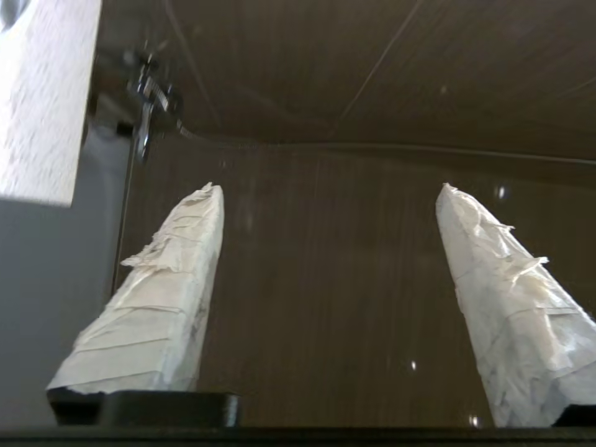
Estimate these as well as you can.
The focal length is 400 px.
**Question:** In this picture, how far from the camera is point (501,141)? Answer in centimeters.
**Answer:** Somewhere near 91.4 cm.

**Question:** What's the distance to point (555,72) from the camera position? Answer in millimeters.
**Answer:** Depth: 564 mm.

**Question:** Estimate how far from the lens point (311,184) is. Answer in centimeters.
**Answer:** The depth is 123.4 cm.

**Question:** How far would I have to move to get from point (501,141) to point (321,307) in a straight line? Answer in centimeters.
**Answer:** About 67.3 cm apart.

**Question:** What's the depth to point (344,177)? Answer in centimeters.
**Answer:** I'd say 124.3 cm.

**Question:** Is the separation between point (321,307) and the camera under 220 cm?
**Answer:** Yes.

